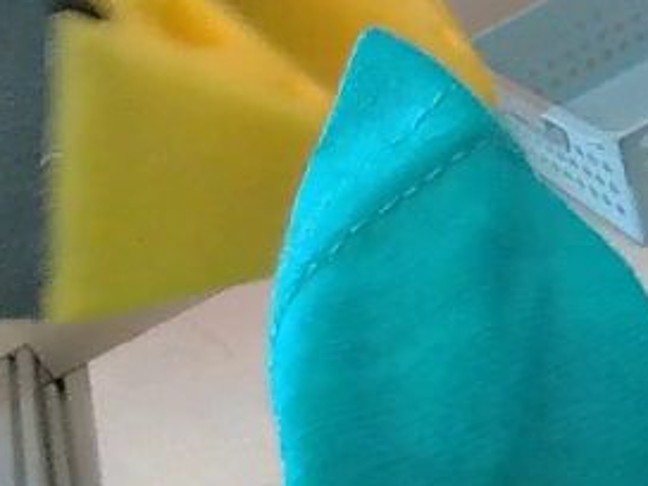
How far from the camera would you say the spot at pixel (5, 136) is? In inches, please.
4.0 inches
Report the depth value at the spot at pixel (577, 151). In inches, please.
21.8 inches
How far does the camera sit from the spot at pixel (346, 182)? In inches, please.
2.9 inches
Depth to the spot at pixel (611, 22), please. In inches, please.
27.7 inches
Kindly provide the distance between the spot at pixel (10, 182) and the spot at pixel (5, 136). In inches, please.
0.2 inches
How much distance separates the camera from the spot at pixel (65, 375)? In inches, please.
28.2 inches
